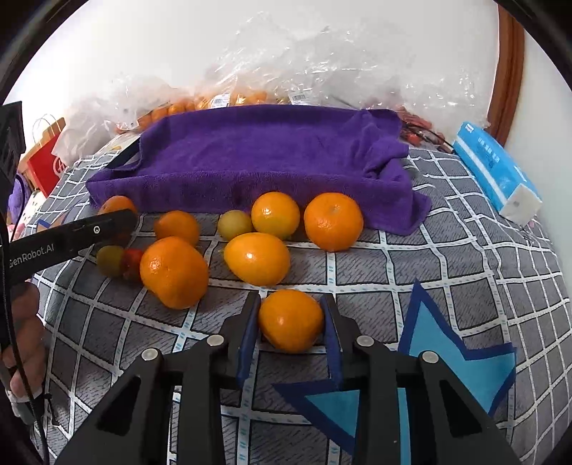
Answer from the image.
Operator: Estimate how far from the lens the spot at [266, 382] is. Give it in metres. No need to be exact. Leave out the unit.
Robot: 0.09
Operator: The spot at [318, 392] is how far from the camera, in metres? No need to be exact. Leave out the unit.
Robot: 0.09
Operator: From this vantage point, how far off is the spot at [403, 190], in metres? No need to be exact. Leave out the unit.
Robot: 0.15
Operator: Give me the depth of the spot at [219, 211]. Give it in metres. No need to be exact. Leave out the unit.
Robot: 0.17
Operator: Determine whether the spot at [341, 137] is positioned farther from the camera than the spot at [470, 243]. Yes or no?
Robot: Yes
